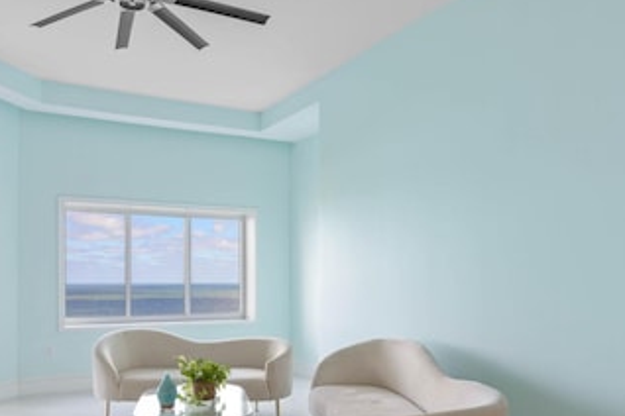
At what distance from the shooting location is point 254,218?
7.14 meters

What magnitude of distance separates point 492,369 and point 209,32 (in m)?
3.31

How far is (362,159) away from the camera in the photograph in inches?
202

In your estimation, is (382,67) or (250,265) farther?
(250,265)

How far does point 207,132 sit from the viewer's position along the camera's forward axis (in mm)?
6833

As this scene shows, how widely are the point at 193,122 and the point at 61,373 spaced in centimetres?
320

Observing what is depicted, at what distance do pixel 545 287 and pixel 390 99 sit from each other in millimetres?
2080

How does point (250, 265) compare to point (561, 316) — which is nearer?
point (561, 316)

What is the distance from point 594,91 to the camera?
337 cm

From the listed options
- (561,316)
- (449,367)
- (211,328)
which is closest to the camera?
(561,316)

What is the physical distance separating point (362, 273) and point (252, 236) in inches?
95.6

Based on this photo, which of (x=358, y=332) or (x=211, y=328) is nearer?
(x=358, y=332)

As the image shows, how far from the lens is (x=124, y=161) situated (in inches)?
249

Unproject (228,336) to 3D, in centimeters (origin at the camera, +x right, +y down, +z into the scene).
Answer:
(-105, 161, 667)

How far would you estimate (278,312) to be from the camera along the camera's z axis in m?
7.08

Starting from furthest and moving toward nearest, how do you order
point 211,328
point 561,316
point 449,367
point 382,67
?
point 211,328 > point 382,67 > point 449,367 > point 561,316

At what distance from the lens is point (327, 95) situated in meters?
5.70

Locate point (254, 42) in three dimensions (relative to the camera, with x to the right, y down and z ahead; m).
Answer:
(-0.52, -1.36, 4.83)

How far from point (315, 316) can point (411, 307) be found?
2378 millimetres

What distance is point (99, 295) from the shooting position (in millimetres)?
6131

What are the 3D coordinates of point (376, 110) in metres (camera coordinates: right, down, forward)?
(0.51, -0.80, 5.01)

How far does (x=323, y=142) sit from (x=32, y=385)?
397 cm

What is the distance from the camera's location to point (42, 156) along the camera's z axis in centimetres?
586
